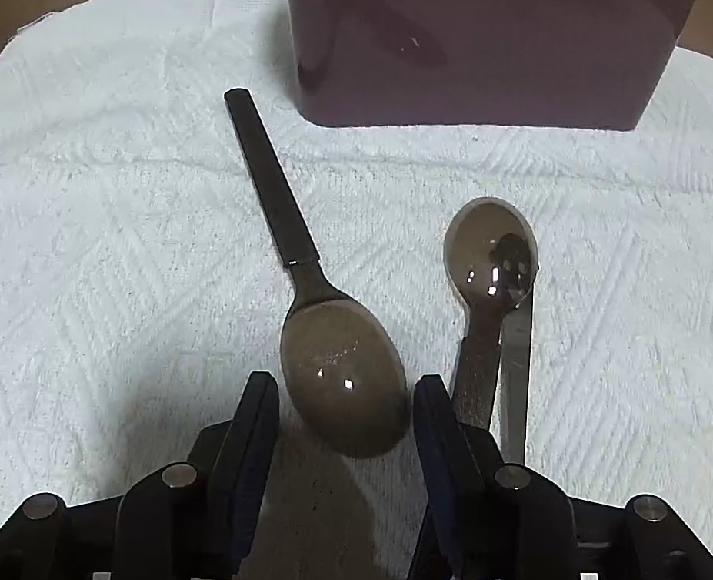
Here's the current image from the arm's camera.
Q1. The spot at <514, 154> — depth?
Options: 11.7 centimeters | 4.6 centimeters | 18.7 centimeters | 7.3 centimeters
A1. 18.7 centimeters

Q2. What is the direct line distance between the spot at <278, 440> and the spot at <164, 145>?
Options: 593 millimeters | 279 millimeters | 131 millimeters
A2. 131 millimeters

